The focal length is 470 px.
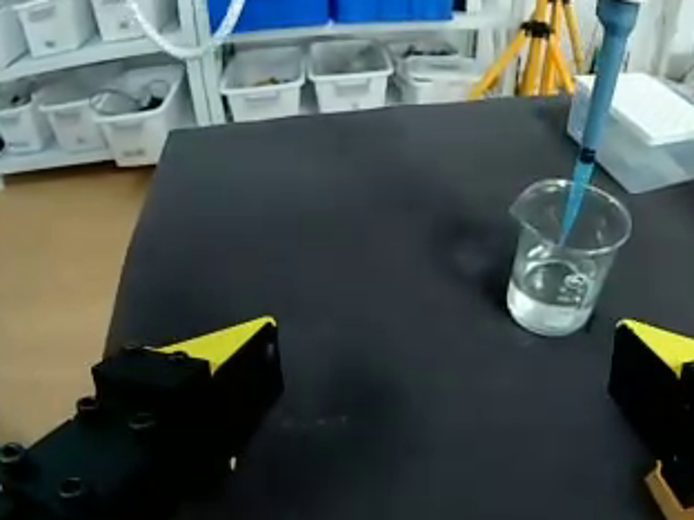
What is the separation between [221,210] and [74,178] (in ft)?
5.870

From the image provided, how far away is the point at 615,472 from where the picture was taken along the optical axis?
207mm

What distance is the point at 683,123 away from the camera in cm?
33.6

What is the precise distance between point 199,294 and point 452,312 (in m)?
0.176

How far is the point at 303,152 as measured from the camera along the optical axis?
1.477 ft

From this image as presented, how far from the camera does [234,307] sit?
31.7 centimetres

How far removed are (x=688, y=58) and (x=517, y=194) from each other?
2.793 metres

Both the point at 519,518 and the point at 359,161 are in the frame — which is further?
the point at 359,161

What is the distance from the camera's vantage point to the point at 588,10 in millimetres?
1936

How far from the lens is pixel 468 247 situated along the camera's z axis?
34.2 centimetres

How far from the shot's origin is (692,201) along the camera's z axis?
350mm

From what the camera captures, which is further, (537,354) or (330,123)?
(330,123)

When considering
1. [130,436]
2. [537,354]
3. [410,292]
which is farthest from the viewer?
[410,292]

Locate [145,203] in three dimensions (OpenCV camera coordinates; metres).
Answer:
(-0.187, -0.043, 0.404)

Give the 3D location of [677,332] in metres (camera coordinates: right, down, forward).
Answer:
(0.218, 0.061, 0.261)

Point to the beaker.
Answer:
(568, 258)

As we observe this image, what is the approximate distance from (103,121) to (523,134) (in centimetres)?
150.1

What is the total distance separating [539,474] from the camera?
0.711 ft
